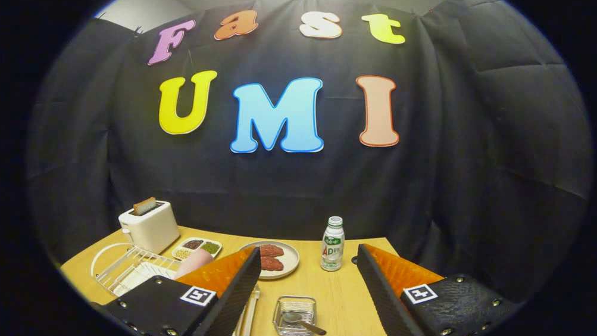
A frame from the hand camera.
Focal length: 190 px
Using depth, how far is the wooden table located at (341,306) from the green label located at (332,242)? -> About 19.7 cm.
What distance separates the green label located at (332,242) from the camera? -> 46.0 cm or so.
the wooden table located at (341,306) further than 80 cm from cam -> Nope
